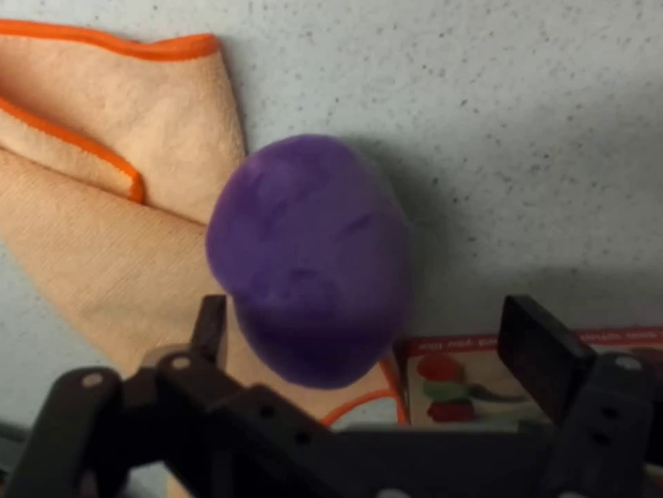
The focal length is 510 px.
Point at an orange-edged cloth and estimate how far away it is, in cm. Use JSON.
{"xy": [77, 120], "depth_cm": 20.2}
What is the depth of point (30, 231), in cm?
21.5
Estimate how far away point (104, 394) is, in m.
0.10
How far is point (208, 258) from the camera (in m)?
0.16
